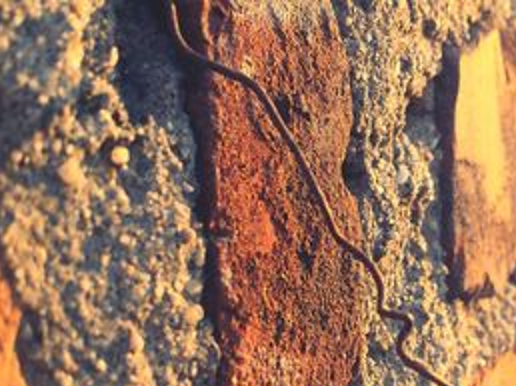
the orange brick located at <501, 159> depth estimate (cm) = 40.6
